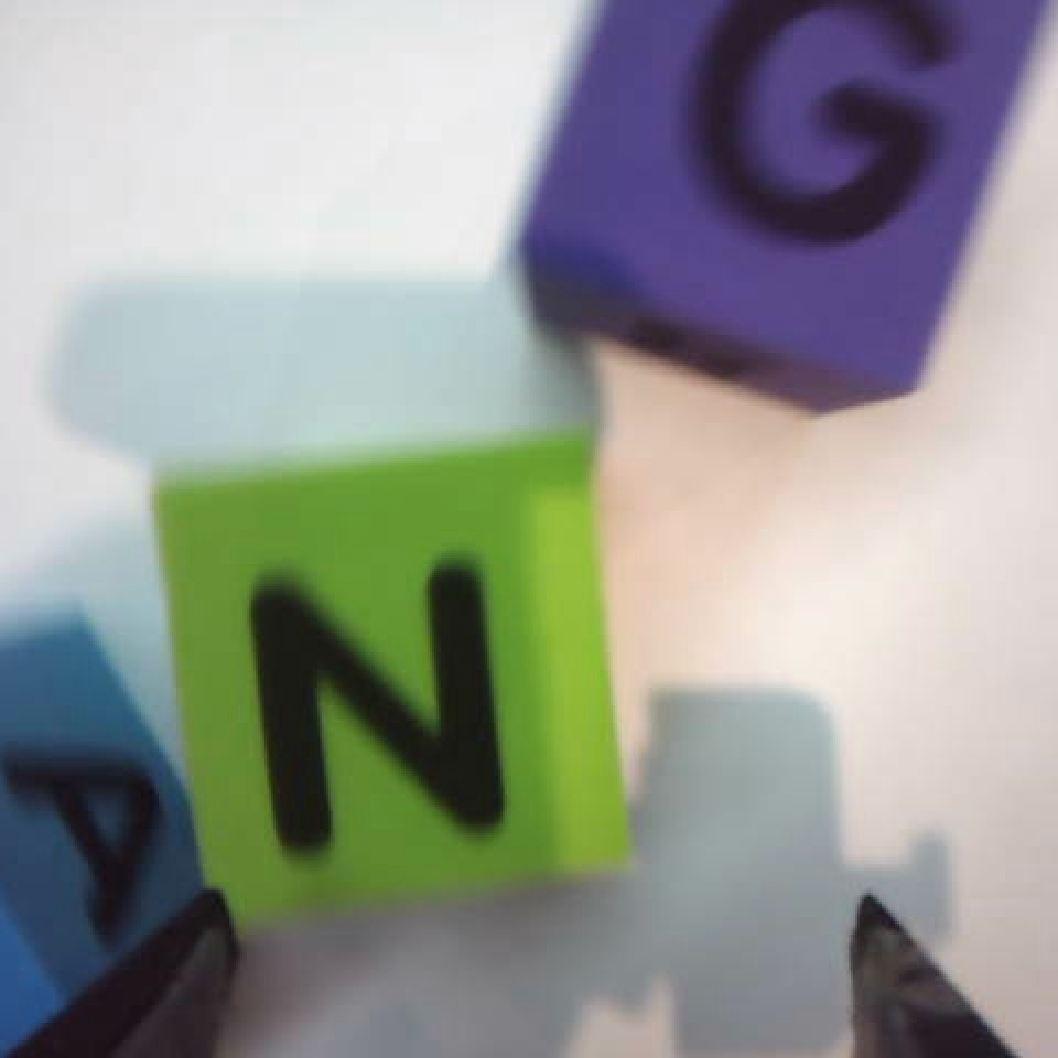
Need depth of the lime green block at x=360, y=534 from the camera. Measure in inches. Looks like 4.5 inches.
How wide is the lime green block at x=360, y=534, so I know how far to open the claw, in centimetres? About 4.8 centimetres, judging by the image.
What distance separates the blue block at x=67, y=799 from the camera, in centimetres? Roughly 13.3 centimetres from the viewpoint.
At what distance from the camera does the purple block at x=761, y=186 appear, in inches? Maybe 4.4 inches.
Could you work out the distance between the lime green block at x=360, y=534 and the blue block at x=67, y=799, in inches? That's roughly 2.4 inches.
